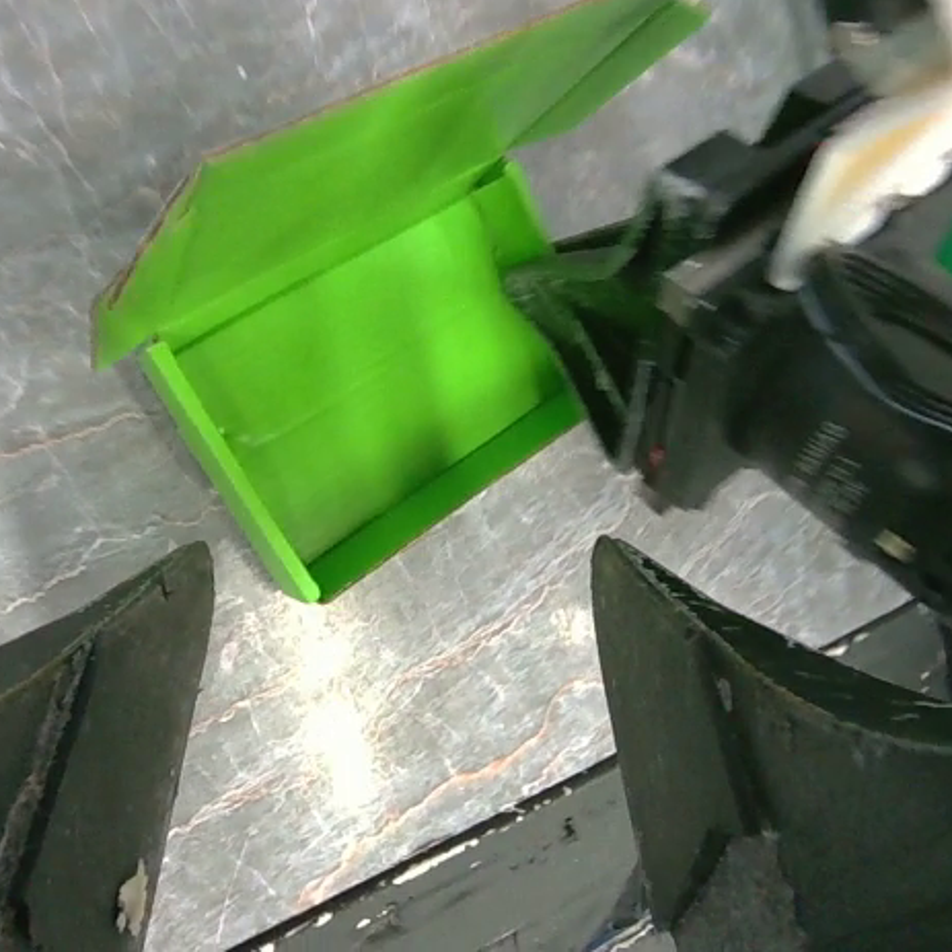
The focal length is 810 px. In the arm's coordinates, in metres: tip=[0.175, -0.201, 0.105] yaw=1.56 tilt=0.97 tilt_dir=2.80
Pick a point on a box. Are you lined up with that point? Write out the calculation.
Box: pixel (342, 360)
Spot straight below the gripper: (287, 541)
Error right in the image: about 0.024 m
Error up in the image: about 0.052 m
Image right, in the arm's axes = (cos(yaw), sin(yaw)) = (cos(1.56), sin(1.56)) = (0.011, 1.000)
Image up, in the arm's axes = (-sin(yaw), cos(yaw)) = (-1.000, 0.011)
Move = error right * image right + error up * image up = 0.024 * (0.011, 1.000) + 0.052 * (-1.000, 0.011) = (-0.052, 0.025) m
New position = tip + move = (0.175, -0.201) + (-0.052, 0.025) = (0.123, -0.176) m
Length of the move = sqrt((-0.052)^2 + 0.025^2) = 0.058 m
Lined up (within 0.02 m)? 0.058 >= 0.02, so no
